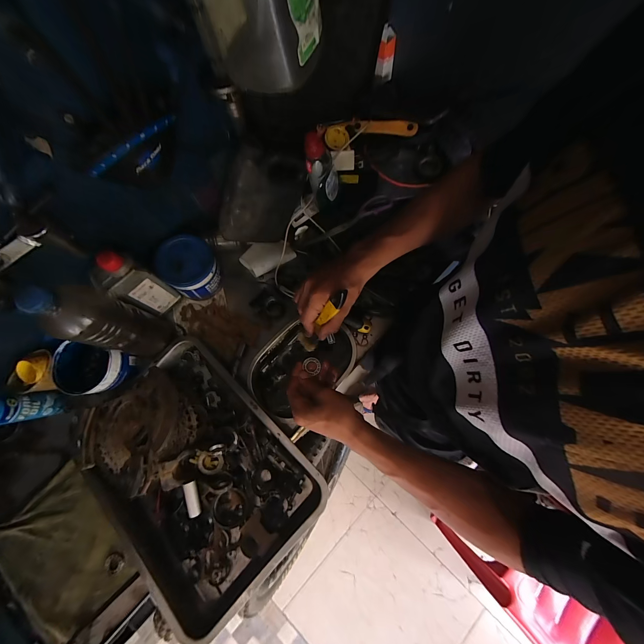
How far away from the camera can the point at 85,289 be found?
0.36 m

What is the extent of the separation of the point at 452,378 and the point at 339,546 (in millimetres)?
1260

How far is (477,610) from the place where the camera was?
1.12 m

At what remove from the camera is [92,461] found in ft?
1.47

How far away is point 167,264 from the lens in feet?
1.67

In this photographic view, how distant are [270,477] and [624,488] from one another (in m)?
0.45

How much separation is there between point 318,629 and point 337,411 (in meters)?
1.38

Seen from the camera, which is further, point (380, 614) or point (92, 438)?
point (380, 614)

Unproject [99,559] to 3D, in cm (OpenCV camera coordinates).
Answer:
(-38.1, 40.6, 46.3)

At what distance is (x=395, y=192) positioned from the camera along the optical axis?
21.62 inches

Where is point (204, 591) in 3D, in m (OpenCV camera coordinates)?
(-0.189, 0.434, 0.437)

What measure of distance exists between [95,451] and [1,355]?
0.701 feet

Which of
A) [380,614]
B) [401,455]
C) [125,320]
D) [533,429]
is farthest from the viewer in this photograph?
[380,614]

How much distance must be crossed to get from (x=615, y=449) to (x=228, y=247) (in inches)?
24.43

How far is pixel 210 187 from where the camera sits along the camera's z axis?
0.53m

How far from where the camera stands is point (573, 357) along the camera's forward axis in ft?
0.62

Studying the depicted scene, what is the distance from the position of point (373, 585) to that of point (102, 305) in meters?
1.50

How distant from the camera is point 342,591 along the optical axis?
3.857 feet

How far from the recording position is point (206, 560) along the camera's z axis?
43.2cm

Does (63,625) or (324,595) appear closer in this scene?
(63,625)

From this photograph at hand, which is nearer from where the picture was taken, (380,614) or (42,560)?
(42,560)

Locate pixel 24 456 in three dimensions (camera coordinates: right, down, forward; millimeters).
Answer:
(-552, 249, 503)

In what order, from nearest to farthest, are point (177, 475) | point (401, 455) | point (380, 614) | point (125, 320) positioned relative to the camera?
1. point (401, 455)
2. point (125, 320)
3. point (177, 475)
4. point (380, 614)
